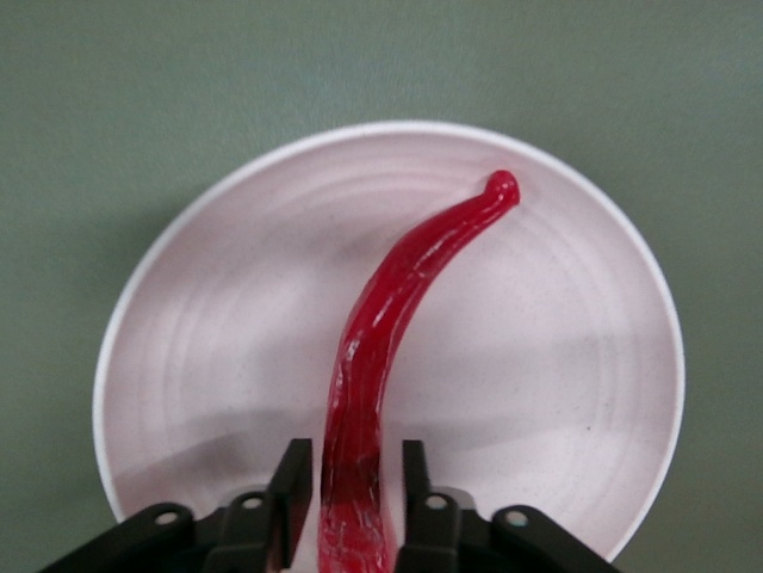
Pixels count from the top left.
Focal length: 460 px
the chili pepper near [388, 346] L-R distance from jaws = Right: 11 mm
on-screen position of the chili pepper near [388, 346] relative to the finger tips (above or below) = Above
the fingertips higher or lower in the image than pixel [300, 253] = Lower
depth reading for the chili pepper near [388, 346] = 158 mm
